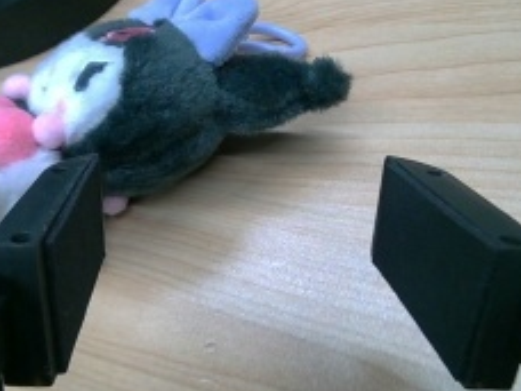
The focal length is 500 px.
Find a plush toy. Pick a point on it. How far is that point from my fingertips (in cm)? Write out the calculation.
Where the fingertips would meet: at (237, 202), depth ~ 11.2 cm
Plush toy: at (179, 76), depth ~ 13.8 cm
Forward = object depth - fingertip depth = 13.8 - 11.2 = 2.6 cm
Right of the fingertips ~ -1.4 cm
Down from the fingertips ~ -3.3 cm
Total distance = sqrt(forward**2 + right**2 + down**2) = sqrt(2.6**2 + (-1.4)**2 + (-3.3)**2) = 4.4 cm
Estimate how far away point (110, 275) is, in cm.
15.6
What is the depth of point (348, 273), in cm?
13.7
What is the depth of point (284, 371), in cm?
12.5
